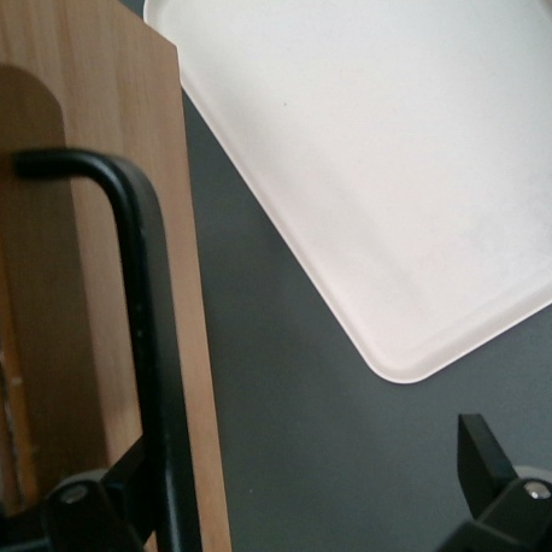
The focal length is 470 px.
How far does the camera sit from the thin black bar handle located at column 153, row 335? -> 0.113 metres
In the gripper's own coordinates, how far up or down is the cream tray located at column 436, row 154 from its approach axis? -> 0.110 metres up
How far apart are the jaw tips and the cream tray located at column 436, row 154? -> 0.260 metres
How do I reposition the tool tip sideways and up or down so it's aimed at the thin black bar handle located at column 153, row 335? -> 0.037 metres left, 0.041 metres up
